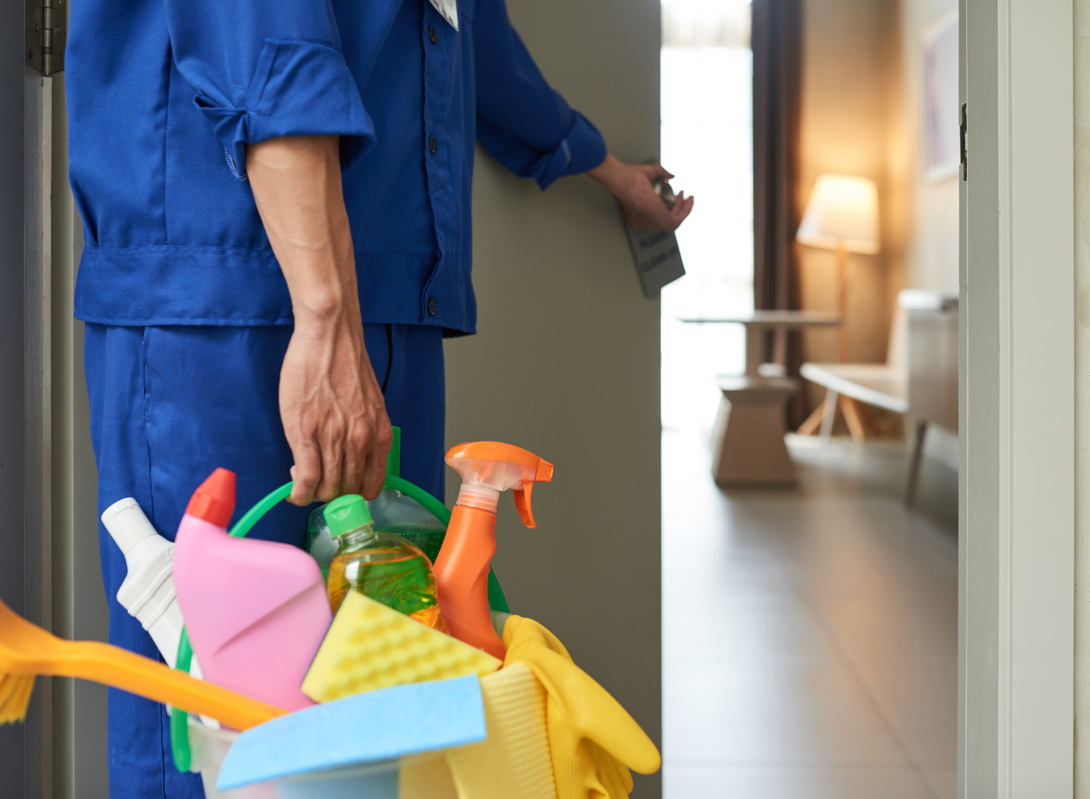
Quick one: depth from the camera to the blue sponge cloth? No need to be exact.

About 776 mm

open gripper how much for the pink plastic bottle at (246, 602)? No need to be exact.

About 100 mm

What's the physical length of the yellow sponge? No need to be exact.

About 124 mm

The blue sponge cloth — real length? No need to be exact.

About 169 mm

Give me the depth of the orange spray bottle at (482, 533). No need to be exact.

About 1003 mm

